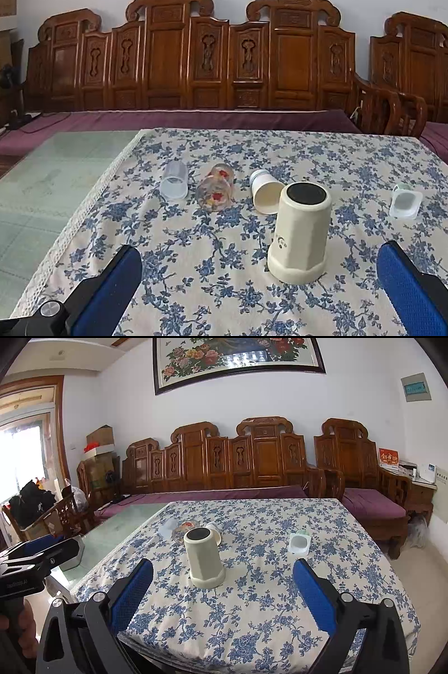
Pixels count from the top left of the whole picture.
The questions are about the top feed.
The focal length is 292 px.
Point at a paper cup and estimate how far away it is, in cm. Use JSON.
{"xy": [267, 191], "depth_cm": 55.1}
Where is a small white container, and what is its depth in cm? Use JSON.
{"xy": [405, 200], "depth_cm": 55.1}
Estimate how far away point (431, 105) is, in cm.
156.3
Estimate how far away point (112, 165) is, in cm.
70.2
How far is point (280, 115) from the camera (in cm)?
148.5
